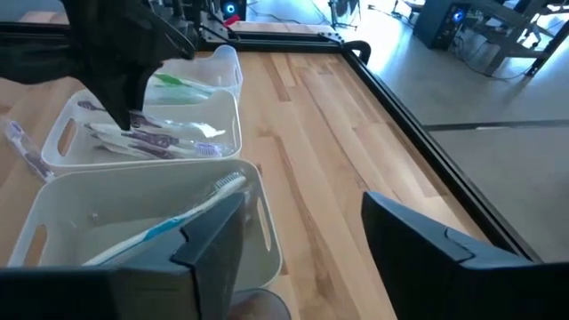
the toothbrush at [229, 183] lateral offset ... left 6.4 centimeters
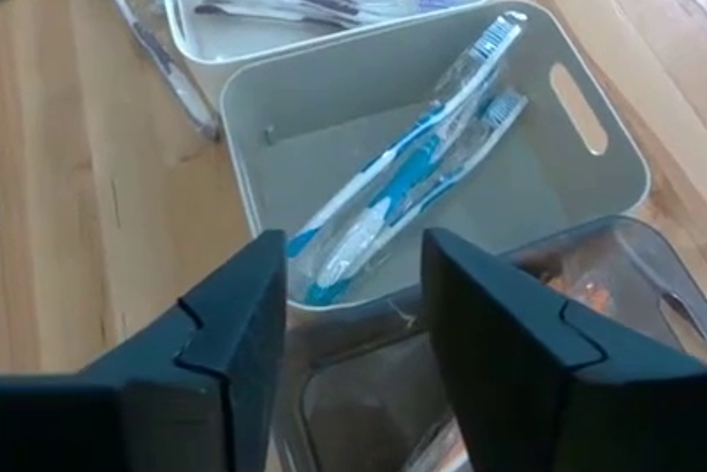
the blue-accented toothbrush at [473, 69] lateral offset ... right 7.9 centimeters
